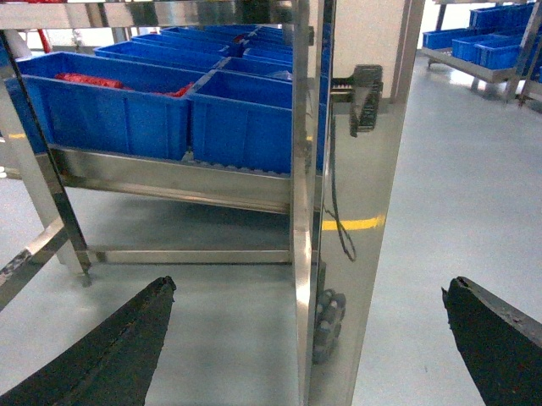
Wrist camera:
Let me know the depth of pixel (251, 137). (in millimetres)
Somewhere near 853 mm.
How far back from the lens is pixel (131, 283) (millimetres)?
It's roughly 909 mm from the lens.
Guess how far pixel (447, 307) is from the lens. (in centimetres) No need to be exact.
The depth is 10 cm.
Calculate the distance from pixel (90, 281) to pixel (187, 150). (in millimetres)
About 432 mm, straight-line.
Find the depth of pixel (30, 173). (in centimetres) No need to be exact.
Close to 73 cm.
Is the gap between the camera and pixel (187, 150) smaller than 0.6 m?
No
